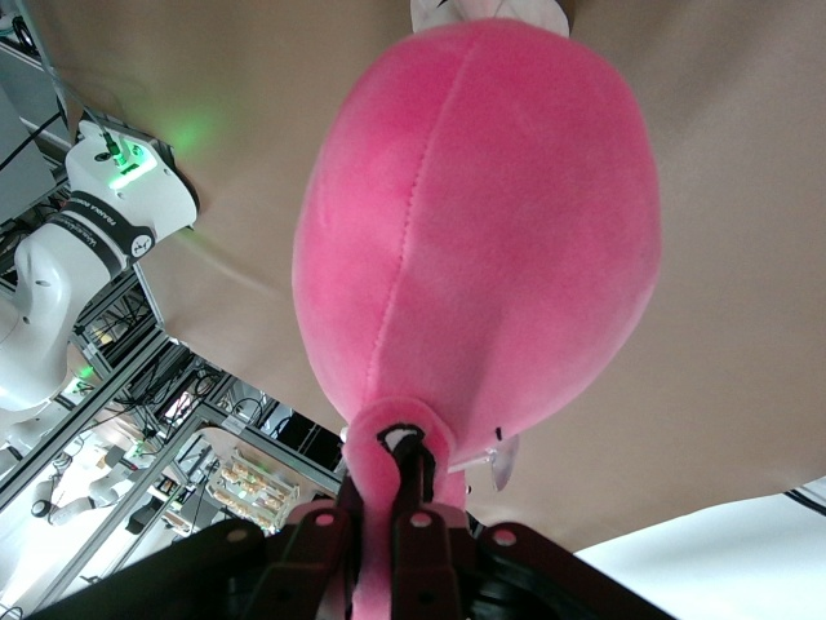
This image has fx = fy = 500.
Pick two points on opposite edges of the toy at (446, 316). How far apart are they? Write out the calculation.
Physical size ≈ 12.1 cm
Opposite edges: (304, 343), (655, 277)
Size in the image = √((655 - 304)² + (343 - 277)²) = 357 px
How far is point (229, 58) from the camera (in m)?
0.551
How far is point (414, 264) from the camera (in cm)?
14.3
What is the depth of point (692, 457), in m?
0.700
